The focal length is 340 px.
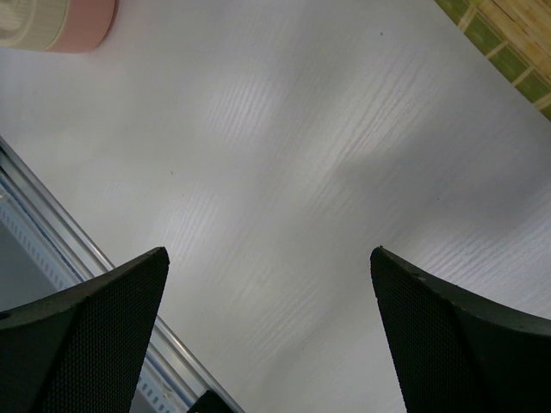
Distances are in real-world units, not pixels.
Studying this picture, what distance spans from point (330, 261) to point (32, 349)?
18.5cm

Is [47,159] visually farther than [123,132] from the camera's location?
Yes

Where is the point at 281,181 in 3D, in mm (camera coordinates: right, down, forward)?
(4, -20, 234)

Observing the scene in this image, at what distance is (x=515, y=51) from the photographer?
145 millimetres

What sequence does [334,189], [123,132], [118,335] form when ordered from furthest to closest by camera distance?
[123,132] → [334,189] → [118,335]

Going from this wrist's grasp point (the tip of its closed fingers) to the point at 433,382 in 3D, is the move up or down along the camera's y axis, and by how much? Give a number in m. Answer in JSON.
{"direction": "down", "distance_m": 0.028}

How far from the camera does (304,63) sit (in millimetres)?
203

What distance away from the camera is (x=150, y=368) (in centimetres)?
39.3

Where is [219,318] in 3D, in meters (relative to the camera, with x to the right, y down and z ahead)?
(-0.051, 0.100, 0.307)

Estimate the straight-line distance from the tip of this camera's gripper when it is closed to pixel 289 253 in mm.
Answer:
100

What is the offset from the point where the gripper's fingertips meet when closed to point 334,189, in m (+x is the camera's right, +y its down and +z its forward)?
(0.041, -0.033, 0.067)

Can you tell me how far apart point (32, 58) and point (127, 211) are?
19.2 centimetres

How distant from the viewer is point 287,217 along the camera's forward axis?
0.239 metres

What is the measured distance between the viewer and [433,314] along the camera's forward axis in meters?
0.093

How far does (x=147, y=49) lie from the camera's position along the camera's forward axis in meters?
0.264

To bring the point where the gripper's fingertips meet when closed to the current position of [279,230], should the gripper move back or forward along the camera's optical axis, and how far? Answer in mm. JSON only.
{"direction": "forward", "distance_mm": 97}

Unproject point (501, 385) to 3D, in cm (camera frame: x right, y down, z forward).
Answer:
(4.4, 3.5, 6.5)

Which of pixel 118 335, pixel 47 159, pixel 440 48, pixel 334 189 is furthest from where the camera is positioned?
pixel 47 159

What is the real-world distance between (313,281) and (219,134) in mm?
128

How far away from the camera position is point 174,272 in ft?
1.059

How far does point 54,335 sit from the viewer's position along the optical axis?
0.243 feet

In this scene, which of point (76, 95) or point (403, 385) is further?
point (76, 95)

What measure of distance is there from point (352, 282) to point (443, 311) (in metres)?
0.142

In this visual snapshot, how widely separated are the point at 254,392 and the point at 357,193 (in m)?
0.219

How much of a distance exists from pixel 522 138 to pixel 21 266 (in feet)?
2.074

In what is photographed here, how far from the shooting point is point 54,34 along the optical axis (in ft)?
0.822

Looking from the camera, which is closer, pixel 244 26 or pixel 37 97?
pixel 244 26
